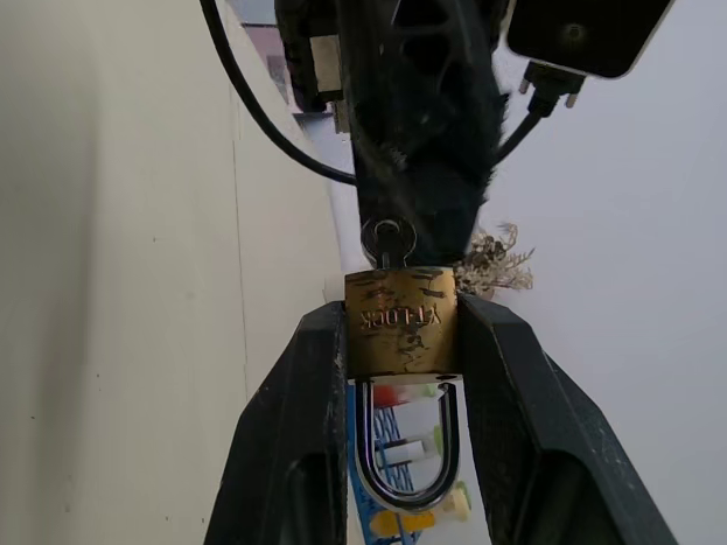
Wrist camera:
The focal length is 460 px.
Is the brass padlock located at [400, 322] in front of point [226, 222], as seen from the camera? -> yes
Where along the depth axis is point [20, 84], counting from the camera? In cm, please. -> 21.6 cm
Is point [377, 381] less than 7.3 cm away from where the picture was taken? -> no
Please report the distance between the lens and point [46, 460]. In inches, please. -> 6.9 in
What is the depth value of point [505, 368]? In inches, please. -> 2.7 in
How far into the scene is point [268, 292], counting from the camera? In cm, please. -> 44.3 cm
